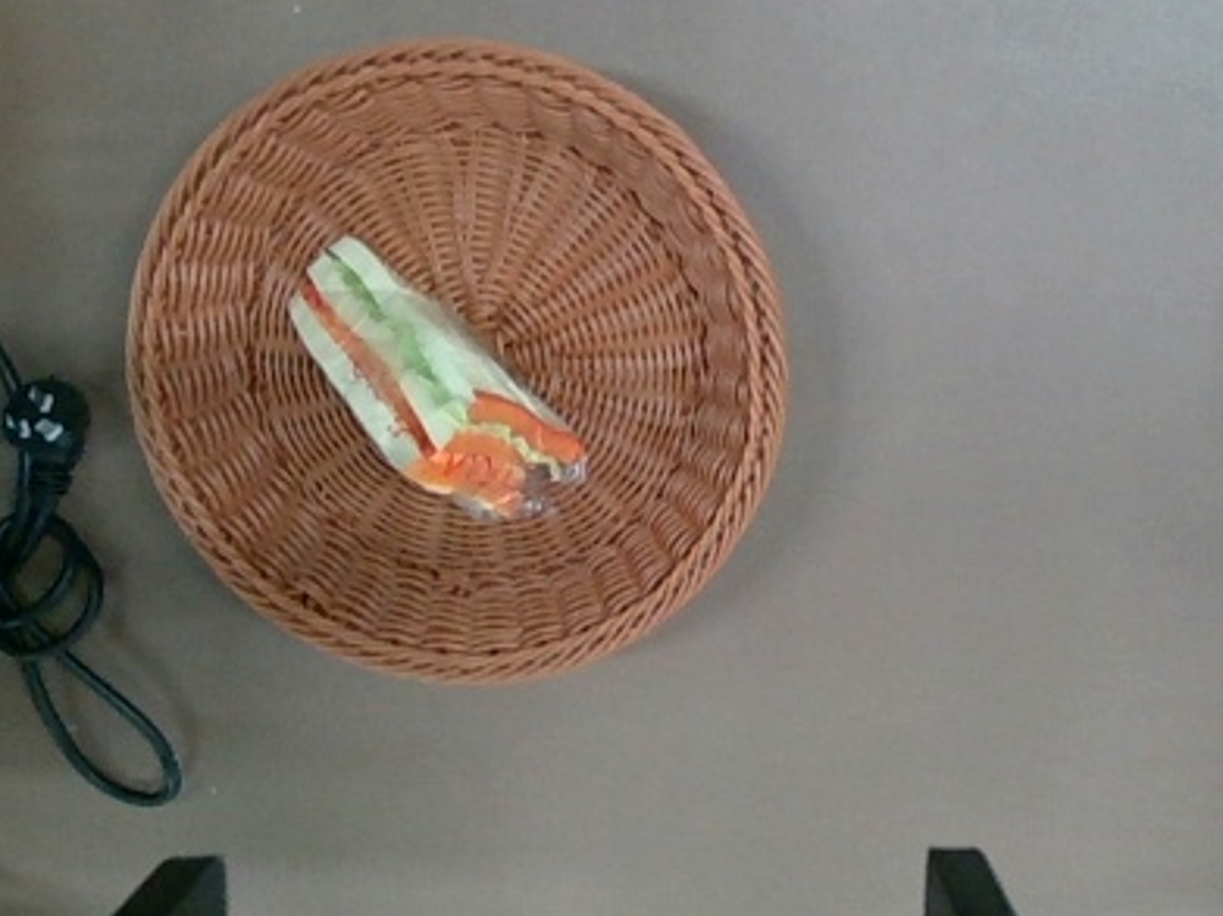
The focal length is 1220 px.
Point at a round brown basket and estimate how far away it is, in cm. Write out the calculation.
Pixel: (649, 217)
Edges: (126, 362), (786, 362)
Size in pixels = 786 - 126 = 660 px
Physical size ~ 30.4 cm
Depth = focal length * physical size / size in pixels = 1220 * 30.4 / 660 = 56.2 cm
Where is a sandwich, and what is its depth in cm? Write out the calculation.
Pixel: (433, 382)
Edges: (376, 443), (474, 342)
Size in pixels = sqrt((474 - 376)**2 + (443 - 342)**2) = 141 px
Physical size ~ 6.1 cm
Depth = focal length * physical size / size in pixels = 1220 * 6.1 / 141 = 52.8 cm
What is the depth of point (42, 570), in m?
0.607
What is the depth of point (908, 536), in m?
0.620
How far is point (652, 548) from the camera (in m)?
0.584
